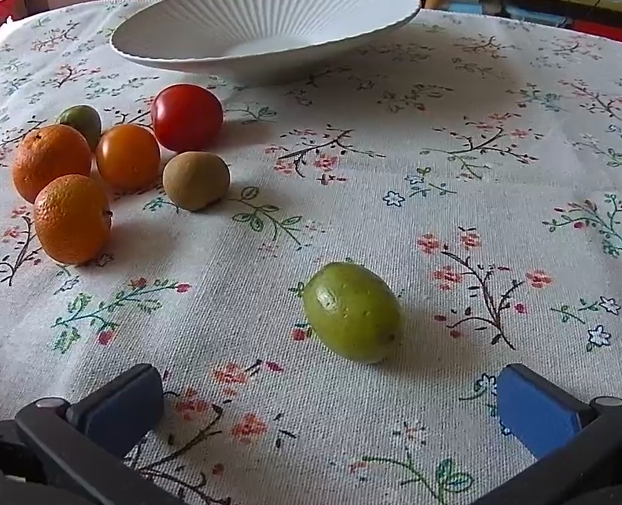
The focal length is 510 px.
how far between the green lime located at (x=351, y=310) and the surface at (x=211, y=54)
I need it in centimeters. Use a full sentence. distance from the green lime located at (x=351, y=310) to the surface at (x=211, y=54) is roughly 26.2 centimetres
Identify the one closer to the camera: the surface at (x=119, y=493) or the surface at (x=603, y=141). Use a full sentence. From the camera's viewpoint, the closer of the surface at (x=119, y=493) and the surface at (x=603, y=141) is the surface at (x=119, y=493).
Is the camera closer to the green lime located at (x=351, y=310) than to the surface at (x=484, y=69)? yes
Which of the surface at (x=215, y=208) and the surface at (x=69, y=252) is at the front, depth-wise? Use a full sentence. When the surface at (x=215, y=208) and the surface at (x=69, y=252) are compared by distance to the camera, the closer is the surface at (x=69, y=252).
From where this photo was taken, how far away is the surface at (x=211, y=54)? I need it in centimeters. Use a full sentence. From the viewpoint of this photo, the surface at (x=211, y=54) is 33.9 centimetres away.
